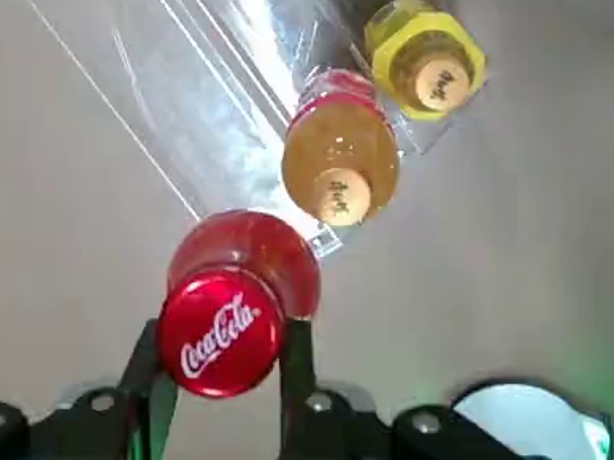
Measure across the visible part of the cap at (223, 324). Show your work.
Actual size ≈ 2.8 cm
Endpoints: (190, 391), (249, 275)
Apparent size = √((249 − 190)² + (391 − 275)²) = 130 px
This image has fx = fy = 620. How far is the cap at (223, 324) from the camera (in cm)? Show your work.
Distance = focal length × actual size ÷ apparent size = 620 × 2.8 ÷ 130 = 13.4 cm
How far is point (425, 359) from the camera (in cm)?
64.5
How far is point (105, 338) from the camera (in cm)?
69.5
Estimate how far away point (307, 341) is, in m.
0.133
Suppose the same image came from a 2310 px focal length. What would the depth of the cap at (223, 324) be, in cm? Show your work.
Distance = focal length × actual size ÷ apparent size = 2310 × 2.8 ÷ 130 = 49.8 cm
